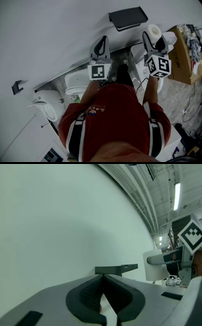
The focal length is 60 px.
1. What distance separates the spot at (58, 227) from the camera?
approximately 0.181 m
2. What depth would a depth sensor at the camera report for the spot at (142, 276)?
approximately 0.593 m
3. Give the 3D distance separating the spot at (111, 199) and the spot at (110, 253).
approximately 0.517 m
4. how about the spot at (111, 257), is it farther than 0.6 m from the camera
no
